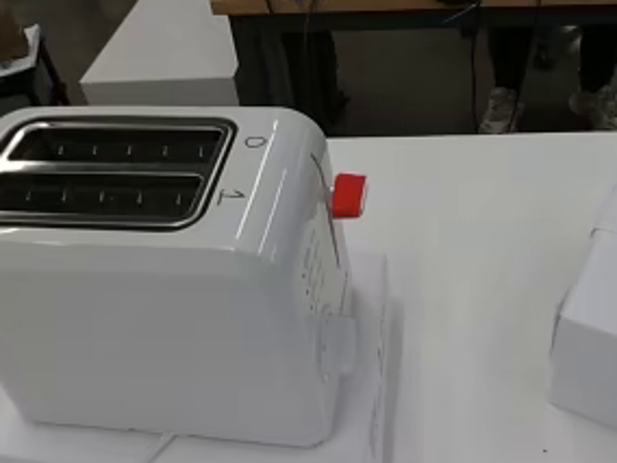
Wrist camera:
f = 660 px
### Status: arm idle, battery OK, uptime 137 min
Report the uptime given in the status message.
The uptime is 137 min.

### What's the depth to the red lever at (350, 196)? A rough figure will do. Say it as you would aloud.
Forty-two centimetres

### depth of the white box at (605, 331)
A rough figure will do. Say it as you would aloud.
Forty-three centimetres

### Which is nearest the camera out of the spot at (296, 172) and the spot at (513, 283)?
The spot at (296, 172)

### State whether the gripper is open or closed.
The gripper isn't visible in this photo, so I can't tell whether it is open or closed.

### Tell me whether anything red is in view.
Yes, there is something red in view.

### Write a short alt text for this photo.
A white two-slot toaster stands on a white surface, with white boxes nearby.

